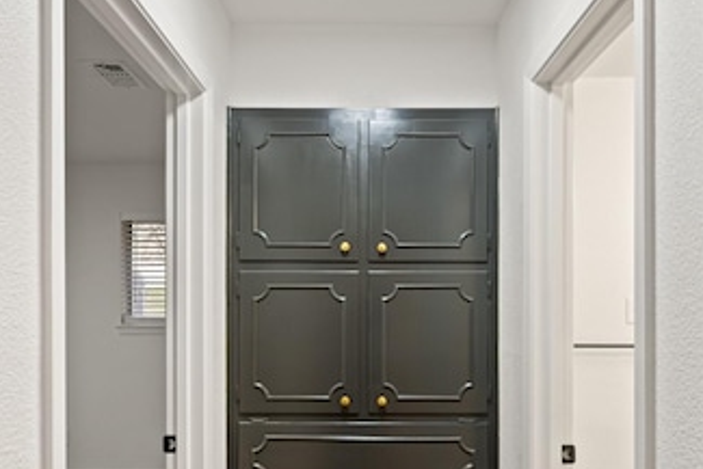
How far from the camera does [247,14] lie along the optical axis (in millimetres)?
3198

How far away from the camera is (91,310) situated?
6440 millimetres

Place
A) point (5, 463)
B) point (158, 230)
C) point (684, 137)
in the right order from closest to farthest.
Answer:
1. point (5, 463)
2. point (684, 137)
3. point (158, 230)

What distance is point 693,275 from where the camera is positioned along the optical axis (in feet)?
4.21

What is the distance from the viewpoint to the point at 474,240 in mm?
3169

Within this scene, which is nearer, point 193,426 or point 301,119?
point 193,426

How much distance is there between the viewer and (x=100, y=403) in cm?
636

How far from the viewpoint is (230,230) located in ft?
10.4

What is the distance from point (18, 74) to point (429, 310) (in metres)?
2.18

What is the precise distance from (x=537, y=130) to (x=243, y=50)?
52.4 inches

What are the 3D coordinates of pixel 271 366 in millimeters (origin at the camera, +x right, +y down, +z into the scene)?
(-321, 534, 3128)

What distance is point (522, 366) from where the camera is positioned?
8.85 ft

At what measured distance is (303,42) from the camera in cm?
330

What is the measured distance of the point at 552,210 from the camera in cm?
250

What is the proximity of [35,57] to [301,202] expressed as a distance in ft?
6.38

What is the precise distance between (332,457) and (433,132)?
1.37 metres

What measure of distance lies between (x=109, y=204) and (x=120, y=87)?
7.32ft

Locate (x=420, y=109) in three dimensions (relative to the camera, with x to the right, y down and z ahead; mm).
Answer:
(282, -502, 3248)

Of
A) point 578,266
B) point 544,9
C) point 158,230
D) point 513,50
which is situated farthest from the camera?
point 158,230

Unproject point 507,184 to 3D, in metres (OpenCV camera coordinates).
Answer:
(0.60, -0.19, 3.05)

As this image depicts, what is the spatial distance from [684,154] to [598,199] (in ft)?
9.09

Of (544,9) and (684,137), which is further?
(544,9)

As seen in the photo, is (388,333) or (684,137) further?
(388,333)
